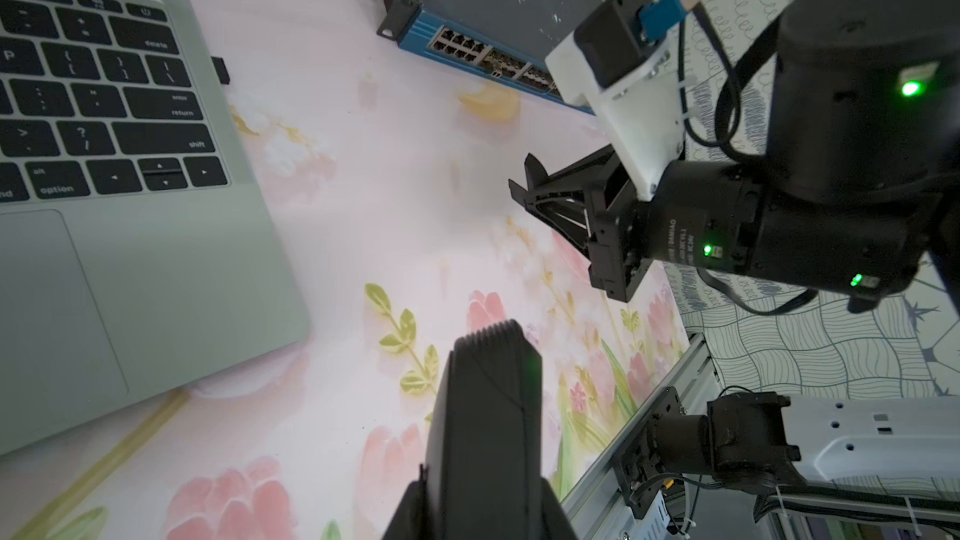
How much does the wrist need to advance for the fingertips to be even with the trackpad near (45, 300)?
About 7.5cm along the axis.
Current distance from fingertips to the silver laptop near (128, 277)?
Approximately 19.4cm.
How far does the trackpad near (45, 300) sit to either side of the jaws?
Roughly 18.5cm left.
